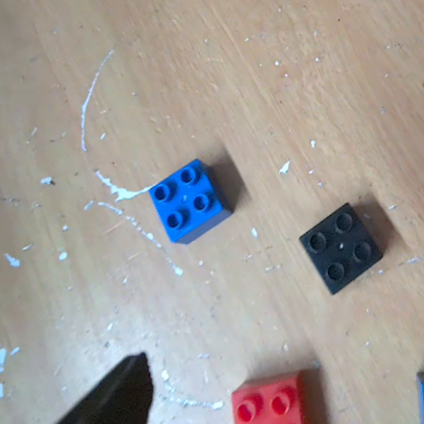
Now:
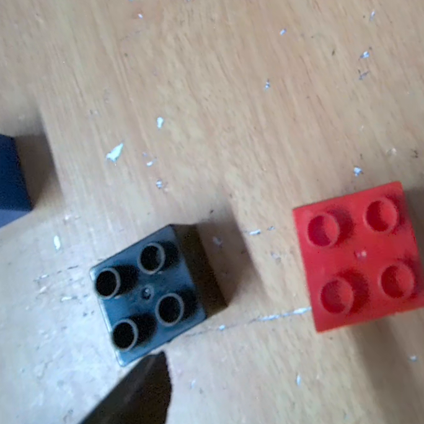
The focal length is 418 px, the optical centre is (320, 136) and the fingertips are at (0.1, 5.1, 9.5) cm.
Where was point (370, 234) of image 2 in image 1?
out of view
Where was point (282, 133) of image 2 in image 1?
[398, 140]
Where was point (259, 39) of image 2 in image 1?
[371, 82]
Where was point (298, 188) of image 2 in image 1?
[416, 175]
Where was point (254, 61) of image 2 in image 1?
[371, 96]
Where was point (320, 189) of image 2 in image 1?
out of view
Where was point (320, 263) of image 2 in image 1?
out of view
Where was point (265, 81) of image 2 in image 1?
[381, 108]
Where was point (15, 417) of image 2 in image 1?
[247, 353]
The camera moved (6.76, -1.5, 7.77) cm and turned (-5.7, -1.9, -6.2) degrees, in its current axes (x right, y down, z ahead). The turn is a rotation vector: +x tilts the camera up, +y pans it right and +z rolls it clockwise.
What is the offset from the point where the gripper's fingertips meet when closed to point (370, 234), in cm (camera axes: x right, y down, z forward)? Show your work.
Same point in image 1: out of view, so can't triangulate
Depth ≈ 11.1 cm
Right of the camera ≈ 1.3 cm
Down from the camera ≈ 2.4 cm
Offset = (right, down, depth) − fingertips = (1.3, 2.4, 11.1) − (0.1, 5.1, 9.5) = (1.2, -2.7, 1.6) cm
Would closing now pinch that exact spot? no
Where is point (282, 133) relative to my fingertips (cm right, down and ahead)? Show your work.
Same point in image 1: (398, 140)
Lens distortion: small
With the camera's turn undone = (398, 140) rotated by (5.7, 1.9, 6.2) degrees = (414, 108)
Shift in x = 414 − 282 = 132 px
Pixels from centre = 414 − 320 = 94 px
Depth = (focal length × move right − pixels from centre × move ahead) / shift = (418 × 6.76 − 94 × 7.77) / 132 = (2825.68 − 730.38) / 132 = 2095.3 / 132 = 15.9 cm
Right of the camera = (x − centre x) × depth / focal length = (282 − 320) × 15.9 / 418 = -1.4 cm
Down from the camera = (y − centre y) × depth / focal length = (133 − 136) × 15.9 / 418 = -0.1 cm
Offset = (right, down, depth) − fingertips = (-1.4, -0.1, 15.9) − (0.1, 5.1, 9.5) = (-1.5, -5.2, 6.4) cm
Would closing now pinch that exact spot? no
